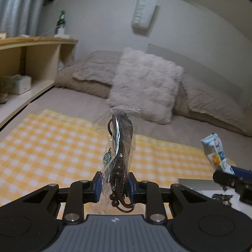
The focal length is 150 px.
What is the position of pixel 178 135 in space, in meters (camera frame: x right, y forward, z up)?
(0.261, 0.690, -0.041)

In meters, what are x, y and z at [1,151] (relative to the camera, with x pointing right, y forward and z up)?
(-0.352, 0.292, -0.062)

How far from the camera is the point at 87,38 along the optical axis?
99.1 centimetres

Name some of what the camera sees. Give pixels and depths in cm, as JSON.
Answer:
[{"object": "yellow checked cloth", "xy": [41, 151], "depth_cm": 36.5}]

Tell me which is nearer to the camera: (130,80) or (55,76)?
(130,80)

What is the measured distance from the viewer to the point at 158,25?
94.5 cm

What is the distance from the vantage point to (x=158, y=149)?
549 mm

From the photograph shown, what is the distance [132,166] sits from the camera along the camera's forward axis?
0.443 meters

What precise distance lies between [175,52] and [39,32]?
1.146m

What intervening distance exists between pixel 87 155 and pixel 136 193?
0.353m

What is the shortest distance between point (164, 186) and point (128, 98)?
0.470m

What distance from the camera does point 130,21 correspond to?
0.926m

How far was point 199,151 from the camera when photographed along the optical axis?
603mm

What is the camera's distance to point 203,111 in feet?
2.964

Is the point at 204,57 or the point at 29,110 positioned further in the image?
the point at 204,57

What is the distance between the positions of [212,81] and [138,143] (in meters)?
1.133

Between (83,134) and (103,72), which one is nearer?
(83,134)

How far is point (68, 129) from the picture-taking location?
491mm
